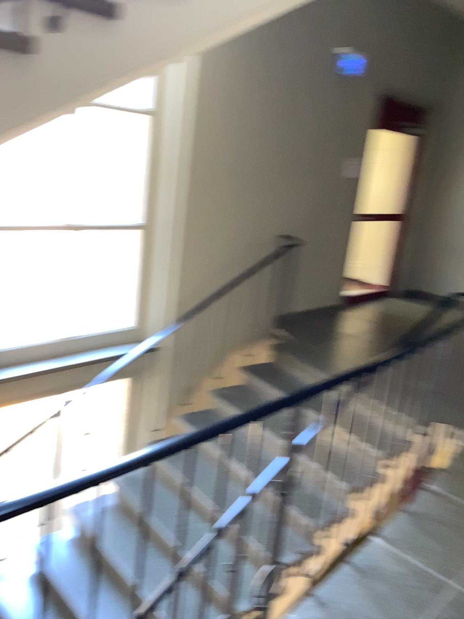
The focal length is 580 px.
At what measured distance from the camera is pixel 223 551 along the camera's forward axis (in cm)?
343

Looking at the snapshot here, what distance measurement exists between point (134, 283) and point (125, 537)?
1.90 metres

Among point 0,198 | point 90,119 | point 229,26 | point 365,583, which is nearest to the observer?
point 229,26

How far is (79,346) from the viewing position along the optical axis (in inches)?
175

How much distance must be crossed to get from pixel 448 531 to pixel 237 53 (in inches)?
143

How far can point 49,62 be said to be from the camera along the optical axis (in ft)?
5.62

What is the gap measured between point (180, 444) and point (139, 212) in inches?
73.4

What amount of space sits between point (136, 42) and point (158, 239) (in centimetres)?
286

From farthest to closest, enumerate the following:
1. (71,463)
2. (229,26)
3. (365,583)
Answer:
(71,463) > (365,583) > (229,26)

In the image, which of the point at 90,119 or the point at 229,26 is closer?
the point at 229,26

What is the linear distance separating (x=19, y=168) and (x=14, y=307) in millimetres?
910

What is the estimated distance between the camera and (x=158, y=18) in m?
1.92

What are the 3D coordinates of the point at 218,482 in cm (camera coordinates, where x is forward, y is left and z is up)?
(430, 10, -127)

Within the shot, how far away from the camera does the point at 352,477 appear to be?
383 cm

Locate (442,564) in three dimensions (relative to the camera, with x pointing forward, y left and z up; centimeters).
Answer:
(257, -91, -110)

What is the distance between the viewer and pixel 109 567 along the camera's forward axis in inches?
155

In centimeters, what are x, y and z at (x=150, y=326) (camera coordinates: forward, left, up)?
(489, 69, -15)

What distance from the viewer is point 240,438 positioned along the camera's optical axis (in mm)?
4559

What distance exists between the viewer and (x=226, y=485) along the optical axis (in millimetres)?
4254

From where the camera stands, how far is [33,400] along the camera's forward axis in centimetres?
414

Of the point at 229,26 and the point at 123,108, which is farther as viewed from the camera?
the point at 123,108

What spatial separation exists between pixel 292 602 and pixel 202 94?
3.58 meters

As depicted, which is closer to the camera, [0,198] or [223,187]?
[0,198]
